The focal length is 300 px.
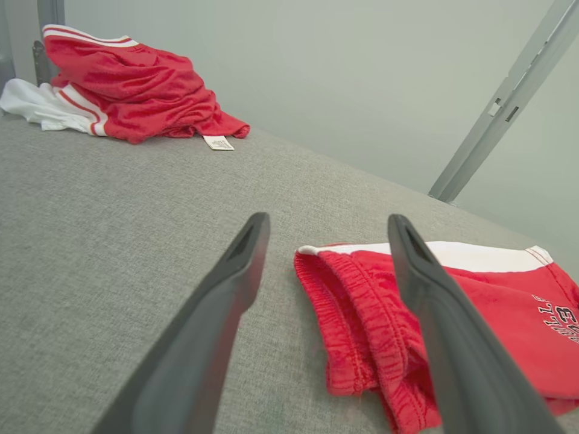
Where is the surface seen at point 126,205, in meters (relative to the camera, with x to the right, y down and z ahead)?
(-0.126, -0.009, 0.241)

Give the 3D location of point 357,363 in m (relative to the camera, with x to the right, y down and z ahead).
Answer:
(0.039, 0.083, 0.167)

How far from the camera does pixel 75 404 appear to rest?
0.146 meters

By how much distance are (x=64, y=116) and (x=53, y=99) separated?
22 mm

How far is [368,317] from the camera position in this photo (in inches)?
6.81

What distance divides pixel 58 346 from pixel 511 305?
0.329m

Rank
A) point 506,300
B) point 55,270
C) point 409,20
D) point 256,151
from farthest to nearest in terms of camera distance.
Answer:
point 409,20, point 256,151, point 506,300, point 55,270

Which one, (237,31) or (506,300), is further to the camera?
(237,31)

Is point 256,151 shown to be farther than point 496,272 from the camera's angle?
Yes

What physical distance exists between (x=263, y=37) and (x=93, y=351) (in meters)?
0.639

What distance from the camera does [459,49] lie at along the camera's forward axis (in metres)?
0.539

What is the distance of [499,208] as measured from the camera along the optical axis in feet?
2.332

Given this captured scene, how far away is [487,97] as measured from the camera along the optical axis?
0.575 metres

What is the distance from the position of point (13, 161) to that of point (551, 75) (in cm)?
83.8

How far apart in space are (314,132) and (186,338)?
2.242ft

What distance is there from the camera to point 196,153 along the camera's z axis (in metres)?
0.322

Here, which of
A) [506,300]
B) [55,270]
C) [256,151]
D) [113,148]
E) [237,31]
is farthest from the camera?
[237,31]

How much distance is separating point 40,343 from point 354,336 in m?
0.170

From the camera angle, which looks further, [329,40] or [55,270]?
[329,40]

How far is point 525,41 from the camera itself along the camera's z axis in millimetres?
506

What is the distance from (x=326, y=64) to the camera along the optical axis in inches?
24.14

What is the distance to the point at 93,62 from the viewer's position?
0.933 feet

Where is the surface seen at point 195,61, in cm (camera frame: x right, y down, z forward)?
(-21.3, -35.4, 67.5)
